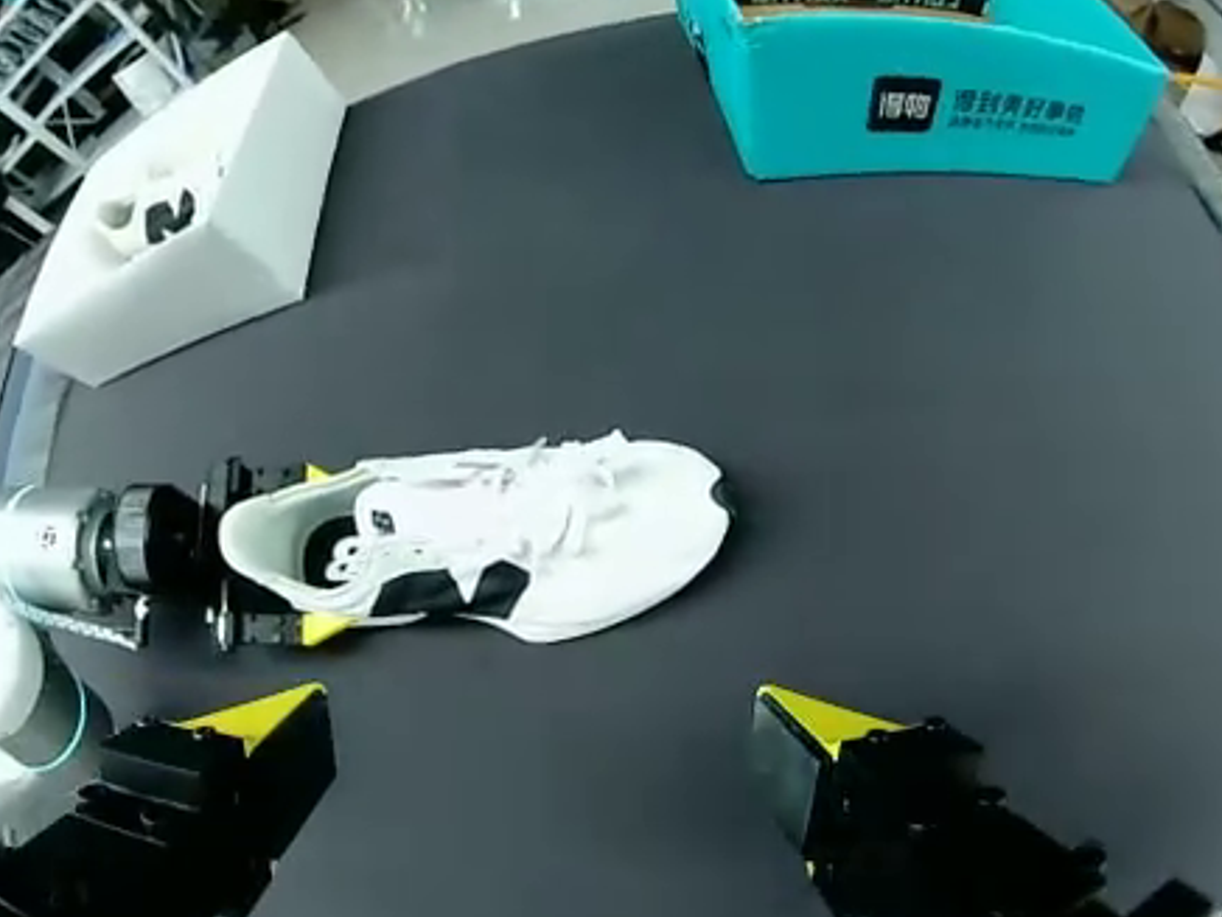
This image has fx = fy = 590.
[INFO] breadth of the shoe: 98 mm
